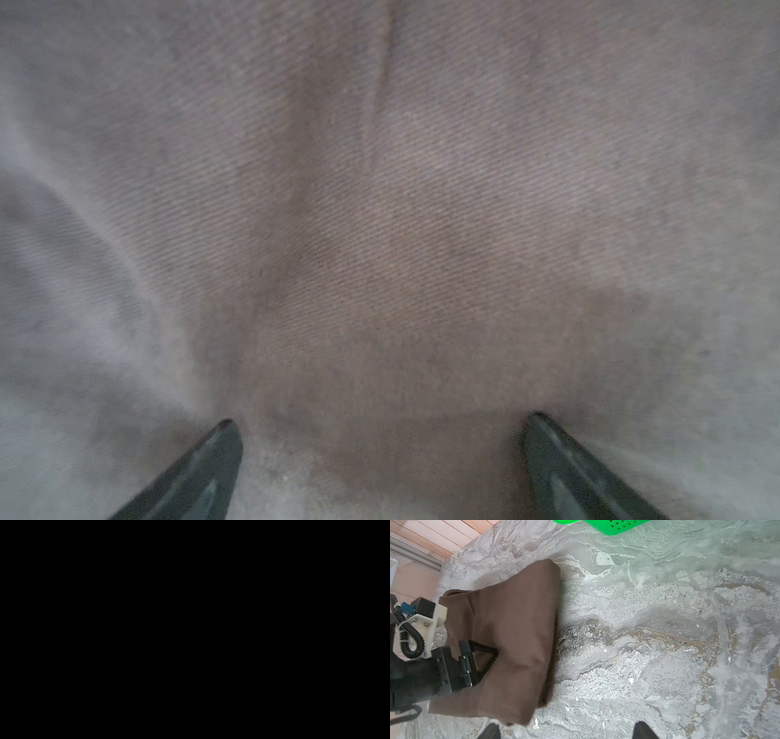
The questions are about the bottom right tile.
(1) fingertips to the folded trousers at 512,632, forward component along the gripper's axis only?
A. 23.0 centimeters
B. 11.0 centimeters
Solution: A.
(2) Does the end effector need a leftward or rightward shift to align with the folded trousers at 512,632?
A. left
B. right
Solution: A.
